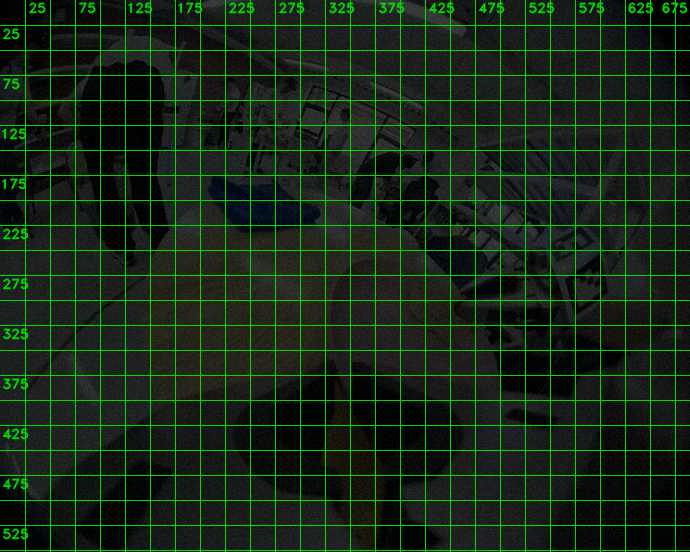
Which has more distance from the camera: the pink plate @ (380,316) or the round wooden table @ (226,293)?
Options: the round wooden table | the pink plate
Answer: the pink plate
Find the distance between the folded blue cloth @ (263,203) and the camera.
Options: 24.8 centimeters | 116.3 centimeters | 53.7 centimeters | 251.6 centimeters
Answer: 24.8 centimeters
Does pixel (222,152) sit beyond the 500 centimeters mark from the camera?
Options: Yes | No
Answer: No
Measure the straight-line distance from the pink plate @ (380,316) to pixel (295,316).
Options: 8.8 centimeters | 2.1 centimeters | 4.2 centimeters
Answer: 8.8 centimeters
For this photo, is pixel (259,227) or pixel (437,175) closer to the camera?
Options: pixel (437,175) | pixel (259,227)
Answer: pixel (259,227)
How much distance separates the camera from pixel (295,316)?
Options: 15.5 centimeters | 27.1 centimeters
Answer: 15.5 centimeters
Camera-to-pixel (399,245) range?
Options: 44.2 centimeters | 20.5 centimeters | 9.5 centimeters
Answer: 44.2 centimeters
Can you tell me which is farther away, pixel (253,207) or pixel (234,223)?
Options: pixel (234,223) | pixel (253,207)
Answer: pixel (253,207)
